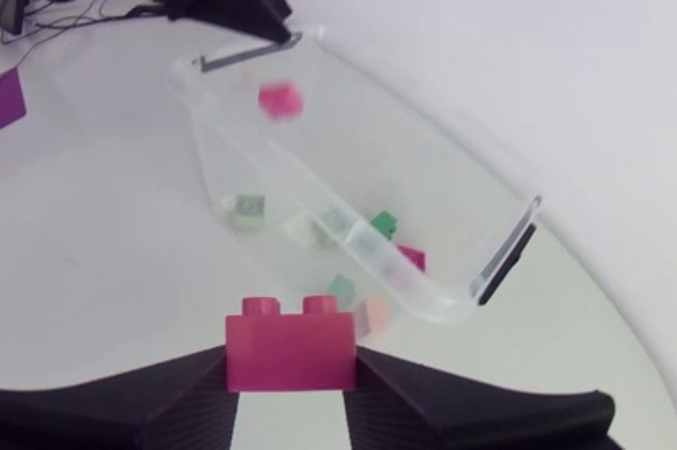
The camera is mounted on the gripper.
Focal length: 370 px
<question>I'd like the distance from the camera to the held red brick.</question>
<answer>around 8.8 centimetres</answer>
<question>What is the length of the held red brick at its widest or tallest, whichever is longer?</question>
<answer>around 3.1 centimetres</answer>
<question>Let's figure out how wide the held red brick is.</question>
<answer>around 1.9 centimetres</answer>
